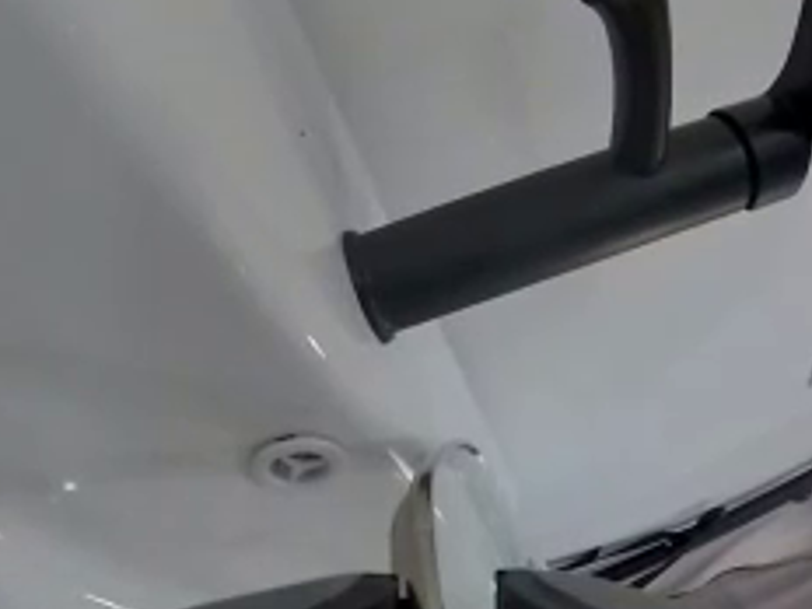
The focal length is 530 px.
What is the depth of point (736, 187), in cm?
18.6
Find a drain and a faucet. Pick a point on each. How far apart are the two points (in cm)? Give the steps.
Drain: pixel (288, 463), depth ≈ 16.1 cm
Faucet: pixel (663, 176), depth ≈ 18.3 cm
Offset in the image plane ≈ 16.2 cm
Depth offset = 18.3 - 16.1 = 2.2 cm
Distance = sqrt(offset in the image plane^2 + depth offset^2) = sqrt(16.2^2 + 2.2^2) = 16.3 cm
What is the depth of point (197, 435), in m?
0.143
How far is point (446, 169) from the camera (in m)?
0.257
